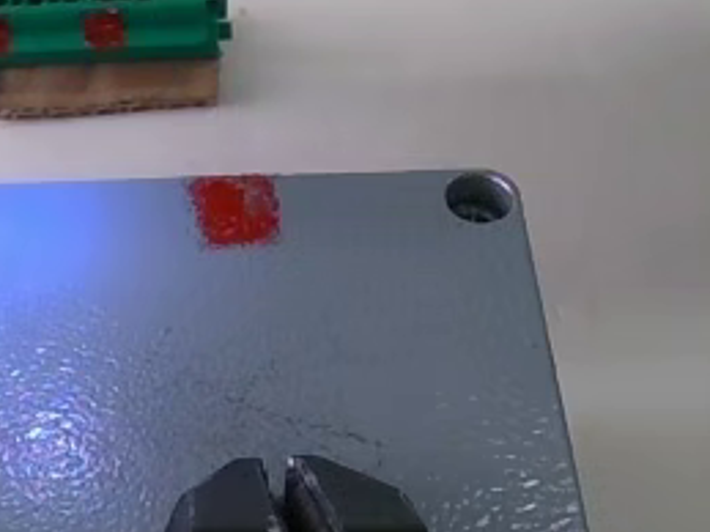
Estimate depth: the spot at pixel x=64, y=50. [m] 0.204 m
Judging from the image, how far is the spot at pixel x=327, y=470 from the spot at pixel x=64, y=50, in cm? 13.4 cm
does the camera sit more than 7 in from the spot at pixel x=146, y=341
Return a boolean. False
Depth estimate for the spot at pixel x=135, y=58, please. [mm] 209 mm
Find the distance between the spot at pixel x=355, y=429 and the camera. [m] 0.110 m
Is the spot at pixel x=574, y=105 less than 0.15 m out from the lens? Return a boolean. False
